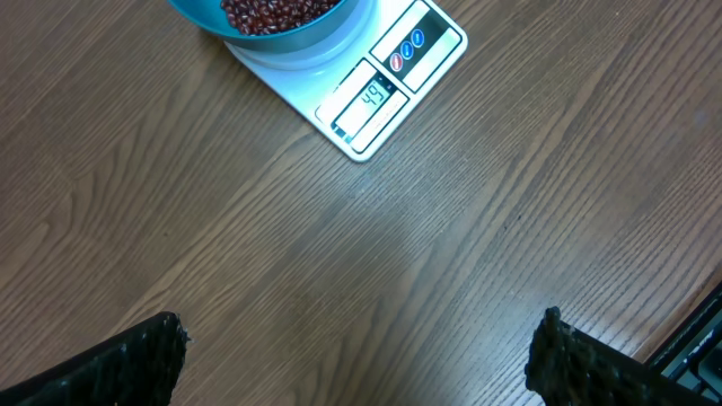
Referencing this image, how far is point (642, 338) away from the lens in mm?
320

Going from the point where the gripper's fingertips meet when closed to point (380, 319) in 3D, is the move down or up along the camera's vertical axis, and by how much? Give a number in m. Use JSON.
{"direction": "down", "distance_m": 0.071}

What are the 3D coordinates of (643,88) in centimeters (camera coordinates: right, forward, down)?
(25.7, 33.2, -10.6)

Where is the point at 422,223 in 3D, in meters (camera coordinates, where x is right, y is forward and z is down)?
(0.055, 0.334, 0.018)

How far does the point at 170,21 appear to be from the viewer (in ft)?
1.16

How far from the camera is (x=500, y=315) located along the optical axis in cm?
32.7

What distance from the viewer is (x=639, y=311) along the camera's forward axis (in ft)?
1.05

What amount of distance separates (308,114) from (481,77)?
0.16 metres

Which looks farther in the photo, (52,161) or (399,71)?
(52,161)

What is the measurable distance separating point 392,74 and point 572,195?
0.20 metres

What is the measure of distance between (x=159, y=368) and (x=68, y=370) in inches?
0.97

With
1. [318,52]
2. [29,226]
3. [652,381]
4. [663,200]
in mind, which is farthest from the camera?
[29,226]

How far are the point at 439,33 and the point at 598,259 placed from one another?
24.8cm

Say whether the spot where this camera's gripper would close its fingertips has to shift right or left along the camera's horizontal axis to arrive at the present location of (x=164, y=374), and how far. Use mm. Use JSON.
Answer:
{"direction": "left", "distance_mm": 46}

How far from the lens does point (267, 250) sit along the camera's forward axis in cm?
33.8

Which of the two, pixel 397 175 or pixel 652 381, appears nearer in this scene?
pixel 652 381

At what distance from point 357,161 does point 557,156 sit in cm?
18.3

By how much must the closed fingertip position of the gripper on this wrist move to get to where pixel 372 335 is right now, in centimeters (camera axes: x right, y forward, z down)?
(1.0, 23.6, 8.5)

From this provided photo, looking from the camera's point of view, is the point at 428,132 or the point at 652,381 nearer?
the point at 652,381

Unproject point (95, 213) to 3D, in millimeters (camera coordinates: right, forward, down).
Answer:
(-256, 347, 9)

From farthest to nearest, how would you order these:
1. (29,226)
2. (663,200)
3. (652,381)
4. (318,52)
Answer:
(29,226), (663,200), (318,52), (652,381)

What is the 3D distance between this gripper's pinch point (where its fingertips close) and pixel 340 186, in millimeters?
249

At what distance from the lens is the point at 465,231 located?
1.091ft

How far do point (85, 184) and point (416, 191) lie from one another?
0.32m

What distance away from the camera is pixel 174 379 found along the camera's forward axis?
0.09 m

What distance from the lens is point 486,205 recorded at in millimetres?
333

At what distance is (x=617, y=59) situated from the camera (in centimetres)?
33.4
